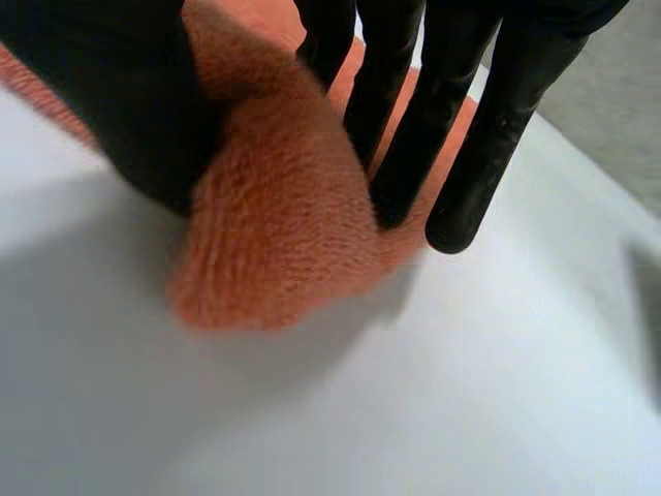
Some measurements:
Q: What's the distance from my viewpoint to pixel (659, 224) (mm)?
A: 530 millimetres
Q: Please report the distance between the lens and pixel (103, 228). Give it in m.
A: 0.109 metres
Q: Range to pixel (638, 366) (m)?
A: 0.223 metres
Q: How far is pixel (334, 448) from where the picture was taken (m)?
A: 0.105 metres
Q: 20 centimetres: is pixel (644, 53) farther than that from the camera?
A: Yes
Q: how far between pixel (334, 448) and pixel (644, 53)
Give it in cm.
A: 60.6 centimetres
